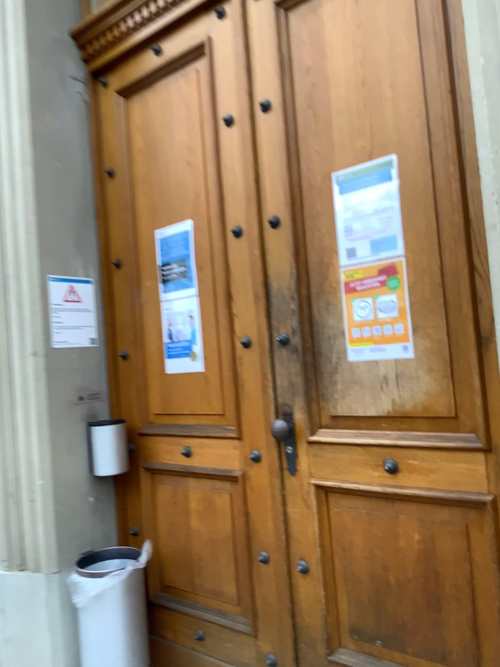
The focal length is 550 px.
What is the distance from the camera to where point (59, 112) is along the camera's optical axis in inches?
92.9

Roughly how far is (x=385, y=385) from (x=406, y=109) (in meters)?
0.82

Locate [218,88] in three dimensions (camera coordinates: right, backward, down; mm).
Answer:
(-113, -2057, -888)

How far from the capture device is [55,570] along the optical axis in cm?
218

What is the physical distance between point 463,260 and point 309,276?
49 centimetres

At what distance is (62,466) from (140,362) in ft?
1.71

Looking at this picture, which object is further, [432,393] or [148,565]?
[148,565]

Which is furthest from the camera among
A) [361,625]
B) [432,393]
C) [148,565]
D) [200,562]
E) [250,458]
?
[148,565]

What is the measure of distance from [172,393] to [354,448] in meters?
0.84

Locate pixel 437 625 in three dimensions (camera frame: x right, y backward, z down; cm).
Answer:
(54, -157, 85)

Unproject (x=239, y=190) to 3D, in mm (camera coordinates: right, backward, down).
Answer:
(-34, -1985, -491)

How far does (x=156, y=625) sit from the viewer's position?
7.43 ft

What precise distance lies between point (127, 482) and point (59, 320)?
30.1 inches

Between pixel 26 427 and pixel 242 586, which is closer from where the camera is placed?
pixel 242 586

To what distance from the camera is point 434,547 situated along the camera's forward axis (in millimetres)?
1567

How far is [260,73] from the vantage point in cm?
193

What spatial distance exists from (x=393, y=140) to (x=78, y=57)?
160 centimetres

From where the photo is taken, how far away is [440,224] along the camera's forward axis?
5.11 ft

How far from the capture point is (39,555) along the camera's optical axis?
2191 millimetres

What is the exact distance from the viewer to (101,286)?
2.46 meters

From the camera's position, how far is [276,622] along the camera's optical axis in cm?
189

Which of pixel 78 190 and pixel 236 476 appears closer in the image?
pixel 236 476

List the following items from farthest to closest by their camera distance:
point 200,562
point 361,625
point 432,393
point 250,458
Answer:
point 200,562 → point 250,458 → point 361,625 → point 432,393
